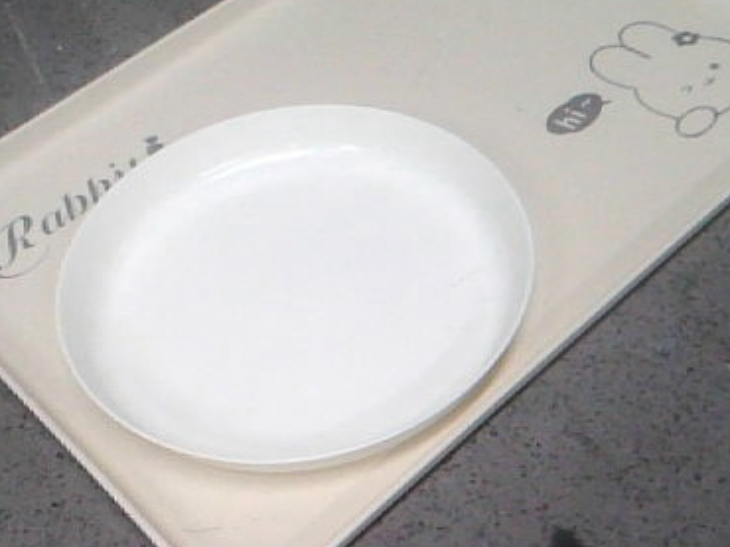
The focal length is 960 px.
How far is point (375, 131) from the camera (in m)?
0.42
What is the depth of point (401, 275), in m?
0.38
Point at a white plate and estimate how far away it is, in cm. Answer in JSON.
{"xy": [308, 277], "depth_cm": 38.7}
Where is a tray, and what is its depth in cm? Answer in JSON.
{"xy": [628, 95], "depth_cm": 43.2}
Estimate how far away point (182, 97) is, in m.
0.47
